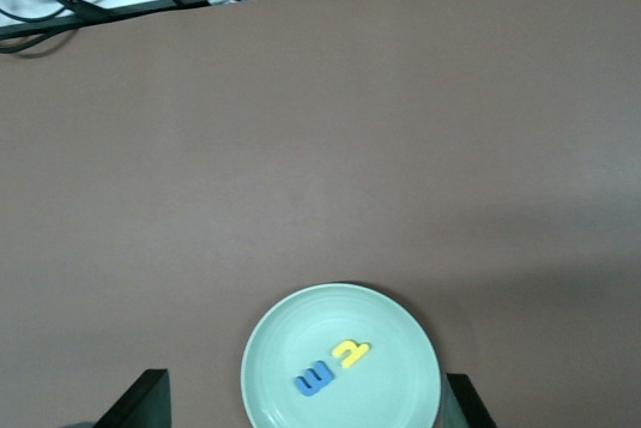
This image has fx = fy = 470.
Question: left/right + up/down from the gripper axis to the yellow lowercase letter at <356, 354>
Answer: 1.2 inches right and 4.0 inches down.

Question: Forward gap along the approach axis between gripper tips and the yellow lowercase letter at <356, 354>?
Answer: 11.9 inches.

